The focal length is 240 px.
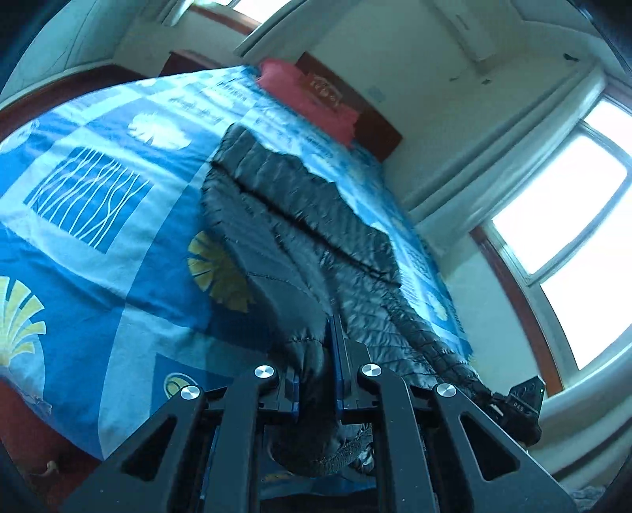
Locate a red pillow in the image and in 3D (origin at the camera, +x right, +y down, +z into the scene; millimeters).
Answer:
[307,99], at (-60, -1050, 1305)

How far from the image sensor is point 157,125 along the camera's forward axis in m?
0.344

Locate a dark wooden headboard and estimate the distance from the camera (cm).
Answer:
[375, 126], 176.7 cm

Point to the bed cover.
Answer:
(90, 244)

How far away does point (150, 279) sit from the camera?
0.207 meters

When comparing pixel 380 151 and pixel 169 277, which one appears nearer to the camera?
pixel 169 277

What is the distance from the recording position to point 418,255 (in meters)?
0.996

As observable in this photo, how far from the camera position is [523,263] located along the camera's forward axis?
2.591 feet

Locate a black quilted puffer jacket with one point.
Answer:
(300, 220)

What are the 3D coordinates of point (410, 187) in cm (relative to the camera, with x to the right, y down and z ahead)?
(63.4, -50.5, 150.0)

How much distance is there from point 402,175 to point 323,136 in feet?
2.419

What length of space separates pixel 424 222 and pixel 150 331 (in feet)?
3.837

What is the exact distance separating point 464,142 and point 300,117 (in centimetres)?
102.2

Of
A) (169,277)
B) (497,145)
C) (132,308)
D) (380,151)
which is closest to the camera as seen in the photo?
(132,308)

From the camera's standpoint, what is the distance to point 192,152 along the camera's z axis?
37.1 cm

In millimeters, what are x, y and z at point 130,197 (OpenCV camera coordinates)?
(-239, -83, 233)

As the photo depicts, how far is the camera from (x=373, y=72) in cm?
147.9

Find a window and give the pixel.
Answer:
[561,220]

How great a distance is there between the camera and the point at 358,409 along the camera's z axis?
0.065 m

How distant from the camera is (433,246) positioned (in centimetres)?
107.4

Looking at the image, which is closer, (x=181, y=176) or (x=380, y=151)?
(x=181, y=176)

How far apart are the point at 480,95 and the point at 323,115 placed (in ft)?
3.977
